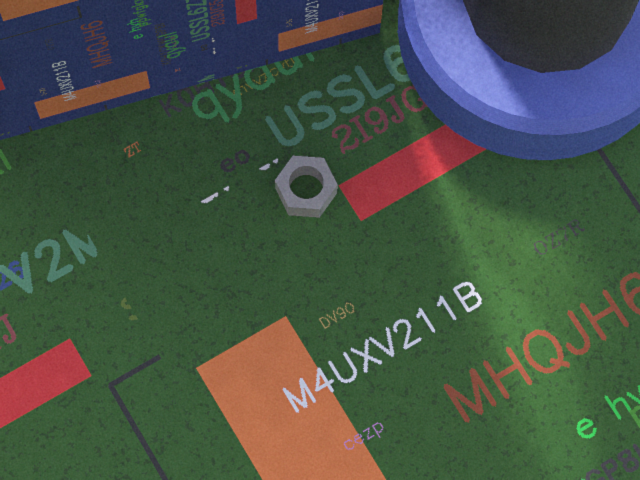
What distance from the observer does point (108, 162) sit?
683 mm

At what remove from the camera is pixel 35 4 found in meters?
0.587

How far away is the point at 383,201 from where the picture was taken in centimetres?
68.0

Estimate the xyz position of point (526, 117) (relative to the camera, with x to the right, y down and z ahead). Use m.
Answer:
(0.071, -0.042, 0.653)

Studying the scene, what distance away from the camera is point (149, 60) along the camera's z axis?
2.154 feet

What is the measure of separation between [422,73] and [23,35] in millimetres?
145

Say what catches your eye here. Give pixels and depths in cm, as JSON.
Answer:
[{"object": "nut", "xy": [306, 168], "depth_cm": 67.6}]

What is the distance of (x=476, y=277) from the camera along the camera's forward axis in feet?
2.207

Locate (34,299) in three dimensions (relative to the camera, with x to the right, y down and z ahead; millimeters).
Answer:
(-101, 21, 669)

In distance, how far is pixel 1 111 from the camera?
660 millimetres

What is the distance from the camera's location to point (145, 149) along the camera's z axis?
0.685m

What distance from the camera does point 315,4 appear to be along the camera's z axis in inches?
25.76

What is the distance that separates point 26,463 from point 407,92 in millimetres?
191

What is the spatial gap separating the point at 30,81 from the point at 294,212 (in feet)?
0.343

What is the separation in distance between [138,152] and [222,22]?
67 mm
